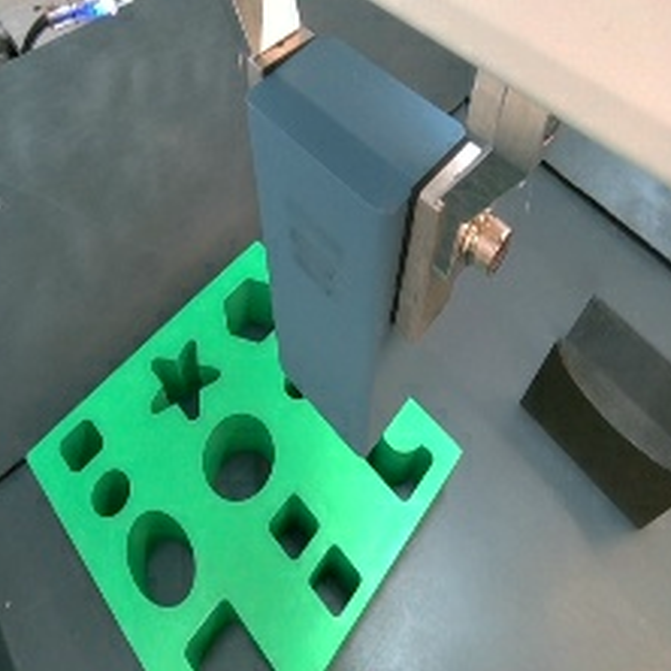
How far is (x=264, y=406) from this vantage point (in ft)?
1.20

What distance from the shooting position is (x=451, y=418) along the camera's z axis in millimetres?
429

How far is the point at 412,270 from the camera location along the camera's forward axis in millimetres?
123

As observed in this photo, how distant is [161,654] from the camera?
28.7 cm

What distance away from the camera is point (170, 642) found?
0.953ft

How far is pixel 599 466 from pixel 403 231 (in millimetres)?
363

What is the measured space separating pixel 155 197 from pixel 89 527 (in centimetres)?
21.9

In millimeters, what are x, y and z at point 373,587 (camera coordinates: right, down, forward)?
(25, 126, 314)

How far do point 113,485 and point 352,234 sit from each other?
0.987 ft

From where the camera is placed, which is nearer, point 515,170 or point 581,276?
point 515,170

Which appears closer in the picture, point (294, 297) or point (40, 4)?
point (294, 297)

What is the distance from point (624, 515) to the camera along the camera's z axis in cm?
40.1

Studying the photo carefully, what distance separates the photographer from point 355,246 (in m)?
0.12

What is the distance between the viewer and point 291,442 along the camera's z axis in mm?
355

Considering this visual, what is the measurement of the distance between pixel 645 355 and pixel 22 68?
0.52 m

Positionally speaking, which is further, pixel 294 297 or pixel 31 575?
pixel 31 575

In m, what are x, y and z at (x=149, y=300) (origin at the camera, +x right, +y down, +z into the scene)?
(-0.171, -0.024, 0.429)

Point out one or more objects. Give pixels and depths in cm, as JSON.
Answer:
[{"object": "green board", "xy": [92, 479], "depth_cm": 33.2}]
